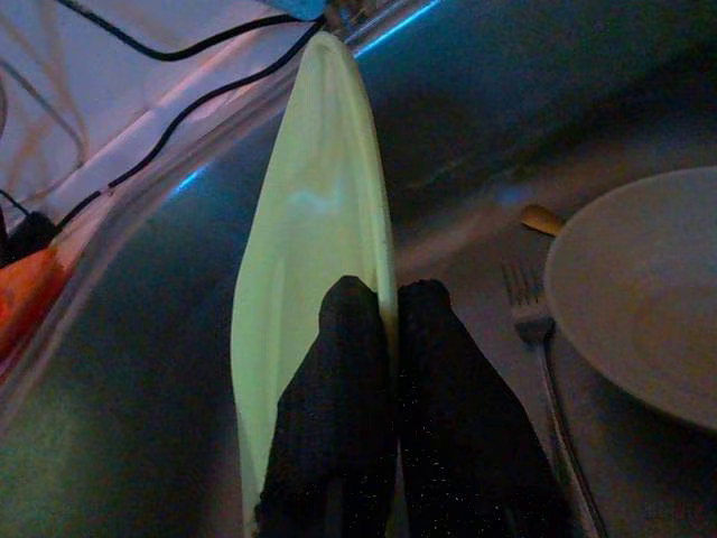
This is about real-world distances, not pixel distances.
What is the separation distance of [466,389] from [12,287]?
0.395 meters

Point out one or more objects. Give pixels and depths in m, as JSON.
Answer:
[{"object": "white plate", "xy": [640, 302], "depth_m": 0.265}, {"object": "fork", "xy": [538, 337], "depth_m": 0.287}]

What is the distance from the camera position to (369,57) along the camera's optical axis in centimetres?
30.0

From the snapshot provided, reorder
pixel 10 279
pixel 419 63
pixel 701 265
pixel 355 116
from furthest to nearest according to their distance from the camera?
pixel 10 279 > pixel 419 63 > pixel 701 265 > pixel 355 116

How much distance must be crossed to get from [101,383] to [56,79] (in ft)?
0.912

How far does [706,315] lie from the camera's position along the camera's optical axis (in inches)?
9.62

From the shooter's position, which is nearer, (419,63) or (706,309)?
(706,309)

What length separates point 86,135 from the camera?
0.433 metres

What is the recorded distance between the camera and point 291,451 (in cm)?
6.1

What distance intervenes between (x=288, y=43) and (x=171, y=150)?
14.0cm

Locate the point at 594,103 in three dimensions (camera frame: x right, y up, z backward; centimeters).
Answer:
(16.0, 10.9, -30.2)

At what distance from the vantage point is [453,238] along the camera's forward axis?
1.216 ft

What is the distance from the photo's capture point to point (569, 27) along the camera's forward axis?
27.3 cm

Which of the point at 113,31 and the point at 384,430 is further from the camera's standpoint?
the point at 113,31

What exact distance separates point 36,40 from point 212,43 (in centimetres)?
14.5

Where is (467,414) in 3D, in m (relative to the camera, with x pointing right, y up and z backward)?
(0.015, -0.021, -0.063)

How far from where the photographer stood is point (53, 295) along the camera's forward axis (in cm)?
34.6

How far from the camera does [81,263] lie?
0.353 metres
